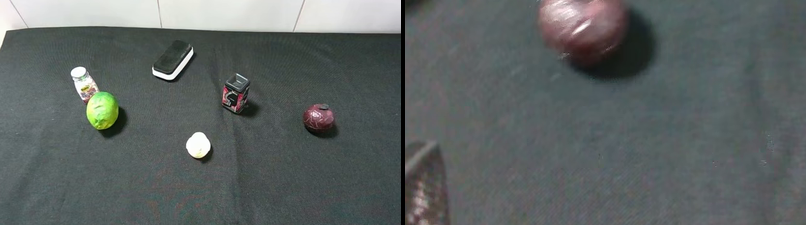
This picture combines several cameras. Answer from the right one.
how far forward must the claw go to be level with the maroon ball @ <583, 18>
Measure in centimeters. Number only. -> 24.4
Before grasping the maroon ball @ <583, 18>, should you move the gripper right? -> No.
